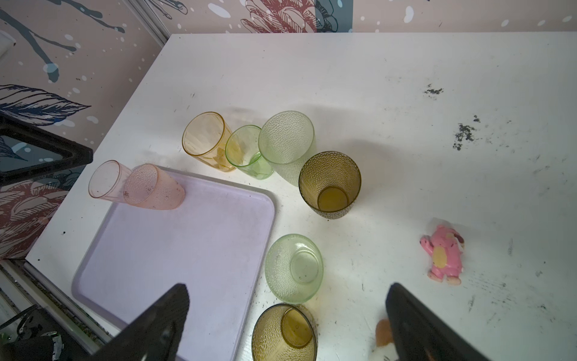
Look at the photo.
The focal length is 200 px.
Query: When listing objects in order starting from the image's right edge, does the amber tumbler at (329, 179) come before or after the gripper?
Result: Before.
Query: Suppose the pink plush toy leans over sideways onto the amber tumbler. Which side of the pink plush toy should be propped, left or right, camera's view?
Result: Left.
Query: If this photo were rotated 180 degrees, which would then sit nearer the top edge, the pink plush toy or the amber tumbler?
Result: The pink plush toy.
Query: Using top-left origin pixel coordinates, which of the amber tumbler or the pink plush toy has the maximum vertical coordinate?
Result: The pink plush toy.
Query: In the camera image, if the gripper moves a little to the right, is it moving toward or away from the pink plush toy?
Result: Toward.
